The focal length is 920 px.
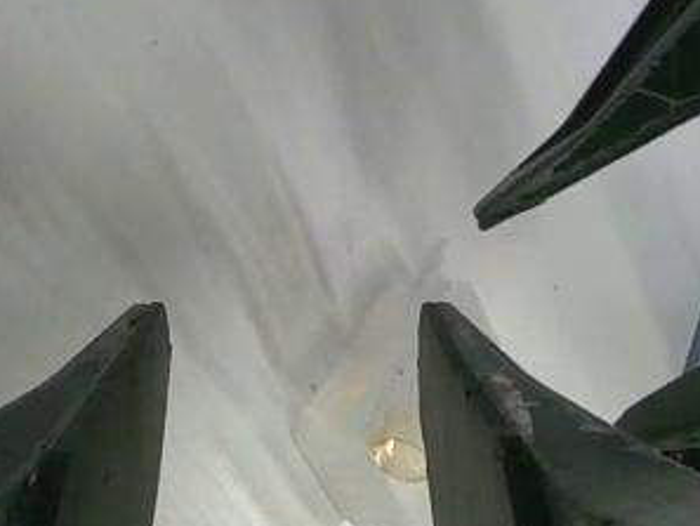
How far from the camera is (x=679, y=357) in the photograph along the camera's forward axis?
1.328 feet

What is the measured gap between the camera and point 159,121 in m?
0.181

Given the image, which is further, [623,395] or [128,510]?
[623,395]

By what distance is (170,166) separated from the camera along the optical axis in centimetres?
18.3

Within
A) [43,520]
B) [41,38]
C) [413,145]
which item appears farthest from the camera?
[413,145]

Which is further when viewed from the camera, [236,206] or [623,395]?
[623,395]

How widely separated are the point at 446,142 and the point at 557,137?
66mm

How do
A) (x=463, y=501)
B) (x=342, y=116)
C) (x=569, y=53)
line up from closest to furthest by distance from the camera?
(x=463, y=501)
(x=342, y=116)
(x=569, y=53)

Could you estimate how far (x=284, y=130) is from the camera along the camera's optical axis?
8.27 inches

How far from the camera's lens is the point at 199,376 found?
18.7 centimetres

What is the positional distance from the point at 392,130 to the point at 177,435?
0.338 feet

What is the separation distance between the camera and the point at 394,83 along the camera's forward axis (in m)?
0.246

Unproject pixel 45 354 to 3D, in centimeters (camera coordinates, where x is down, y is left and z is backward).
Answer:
(1.6, 5.3, -15.9)

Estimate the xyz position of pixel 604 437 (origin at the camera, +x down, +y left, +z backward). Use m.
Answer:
(0.017, -0.025, -0.094)

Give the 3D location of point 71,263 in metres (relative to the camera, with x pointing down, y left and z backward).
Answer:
(0.000, 0.050, -0.164)

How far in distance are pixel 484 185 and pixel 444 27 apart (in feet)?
0.161

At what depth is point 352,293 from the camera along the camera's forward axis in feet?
0.747

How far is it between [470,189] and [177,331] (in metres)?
0.120

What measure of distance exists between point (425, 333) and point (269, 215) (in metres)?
0.077

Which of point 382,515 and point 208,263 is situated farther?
point 382,515

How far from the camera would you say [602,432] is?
0.313 ft

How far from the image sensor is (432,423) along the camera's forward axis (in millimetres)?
130

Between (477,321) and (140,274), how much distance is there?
0.124 meters
